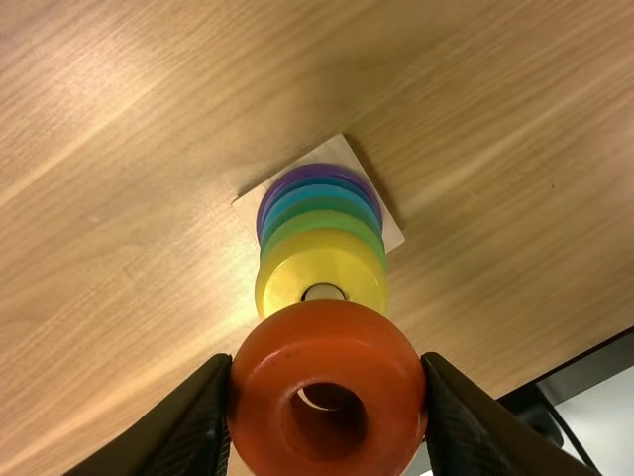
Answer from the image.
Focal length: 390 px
quick check: the point at (359, 313) or the point at (513, 348) closer to cam? Answer: point at (359, 313)
please estimate depth for the point at (545, 348)
In centimetres, please. Roughly is fine. Answer: 31
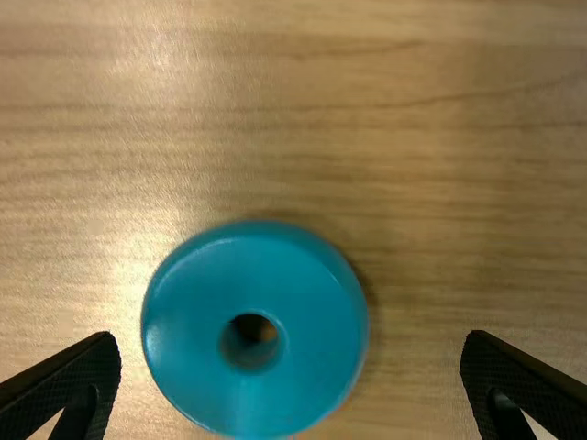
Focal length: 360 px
quick check: the point at (568, 412) or the point at (28, 168) closer to cam? Answer: point at (568, 412)
please estimate depth for the point at (256, 110)
In centimetres, please. Roughly is fine. Answer: 11
